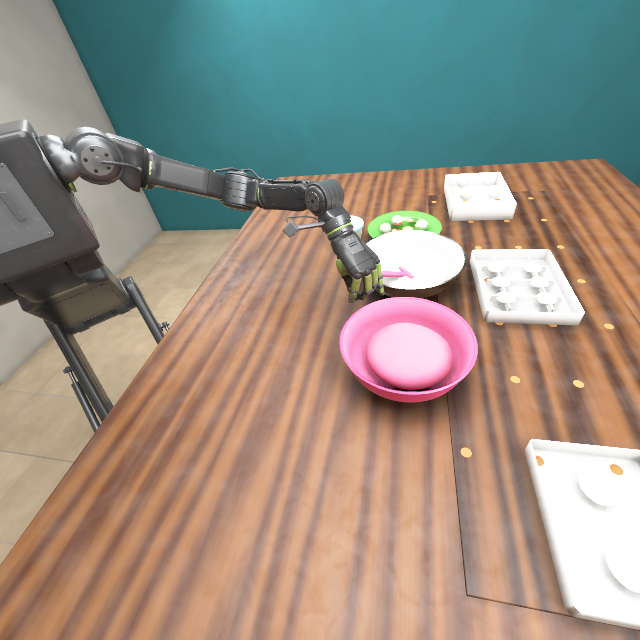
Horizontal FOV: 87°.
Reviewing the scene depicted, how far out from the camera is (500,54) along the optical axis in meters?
1.815

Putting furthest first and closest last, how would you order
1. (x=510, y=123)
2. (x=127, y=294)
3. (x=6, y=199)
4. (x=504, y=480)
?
(x=510, y=123)
(x=127, y=294)
(x=6, y=199)
(x=504, y=480)

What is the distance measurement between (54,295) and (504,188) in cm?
133.8

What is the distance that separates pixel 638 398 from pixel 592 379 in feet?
0.210

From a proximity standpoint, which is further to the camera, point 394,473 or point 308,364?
point 308,364

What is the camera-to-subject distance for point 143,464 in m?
0.581

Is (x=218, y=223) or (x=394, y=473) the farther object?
(x=218, y=223)

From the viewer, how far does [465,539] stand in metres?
0.444

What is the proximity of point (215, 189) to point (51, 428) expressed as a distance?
149.6 centimetres

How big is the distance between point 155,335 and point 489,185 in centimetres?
123.7

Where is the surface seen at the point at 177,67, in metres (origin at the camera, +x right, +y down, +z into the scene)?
(-0.900, -1.594, 2.137)

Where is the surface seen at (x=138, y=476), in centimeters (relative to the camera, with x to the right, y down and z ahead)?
(-30.4, 26.2, 56.6)

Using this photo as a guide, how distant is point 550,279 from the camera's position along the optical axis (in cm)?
79.9

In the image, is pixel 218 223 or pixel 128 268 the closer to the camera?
pixel 128 268

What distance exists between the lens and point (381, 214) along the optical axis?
115.2cm

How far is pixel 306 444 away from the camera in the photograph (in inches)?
22.51

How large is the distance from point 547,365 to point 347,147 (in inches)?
81.78

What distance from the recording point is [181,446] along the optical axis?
0.598 m

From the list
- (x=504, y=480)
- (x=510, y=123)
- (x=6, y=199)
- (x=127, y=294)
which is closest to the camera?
(x=504, y=480)

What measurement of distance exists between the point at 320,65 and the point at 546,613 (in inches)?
96.54

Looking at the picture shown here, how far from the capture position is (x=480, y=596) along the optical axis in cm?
40.1

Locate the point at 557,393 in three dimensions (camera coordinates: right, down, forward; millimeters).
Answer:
(408, 126, 581)

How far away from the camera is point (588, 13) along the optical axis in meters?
1.655
